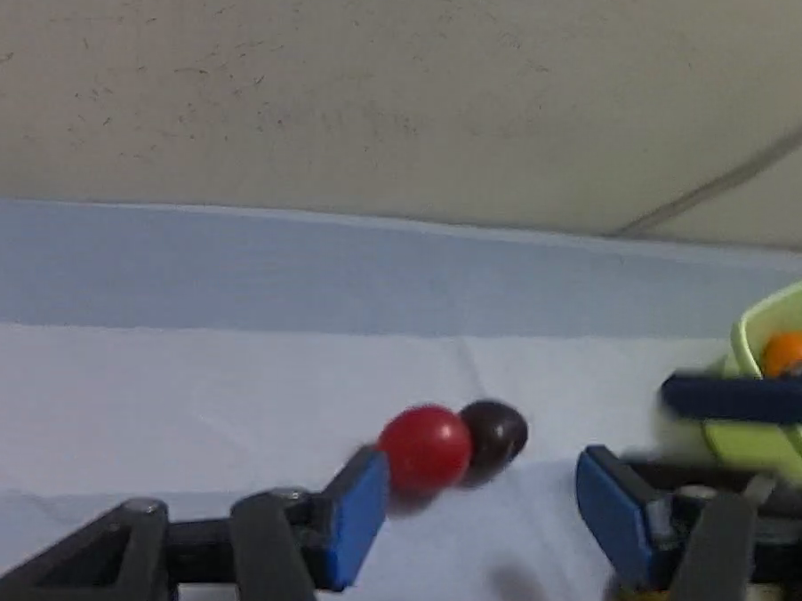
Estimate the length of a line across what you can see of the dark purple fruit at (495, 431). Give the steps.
Physical span ~ 2.6 cm
Opposite edges: (490, 399), (501, 468)
Apparent span = sqrt((501 - 490)**2 + (468 - 399)**2) = 70 px
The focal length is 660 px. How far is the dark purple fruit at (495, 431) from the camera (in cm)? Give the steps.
Distance from the camera = focal length * physical span / apparent span = 660 * 2.6 / 70 = 24.5 cm
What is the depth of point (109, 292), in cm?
21.3
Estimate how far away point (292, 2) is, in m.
0.193
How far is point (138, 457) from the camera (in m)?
0.183
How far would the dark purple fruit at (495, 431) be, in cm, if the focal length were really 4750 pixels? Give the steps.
Distance from the camera = focal length * physical span / apparent span = 4750 * 2.6 / 70 = 176.4 cm
